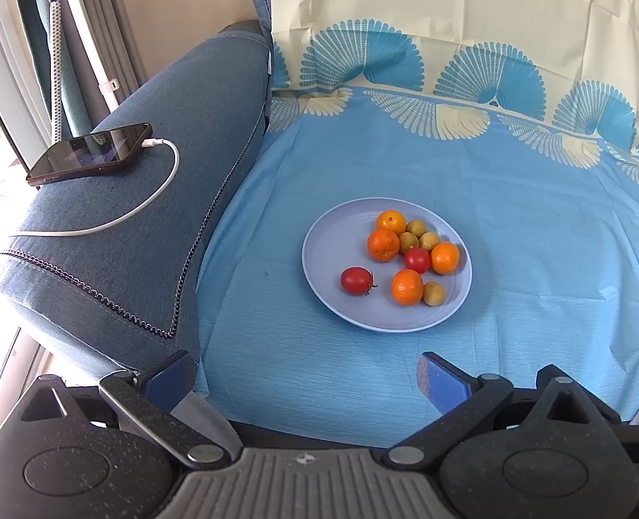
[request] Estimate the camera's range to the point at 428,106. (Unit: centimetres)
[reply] 61.5
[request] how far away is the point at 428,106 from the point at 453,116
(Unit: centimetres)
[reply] 5.5
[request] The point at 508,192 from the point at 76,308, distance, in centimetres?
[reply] 57.8
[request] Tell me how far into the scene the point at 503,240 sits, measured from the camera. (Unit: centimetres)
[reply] 42.1
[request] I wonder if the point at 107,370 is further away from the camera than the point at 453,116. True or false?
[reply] false
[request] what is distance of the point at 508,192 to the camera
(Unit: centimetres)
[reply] 48.0
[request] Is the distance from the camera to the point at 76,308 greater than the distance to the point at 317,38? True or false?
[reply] false
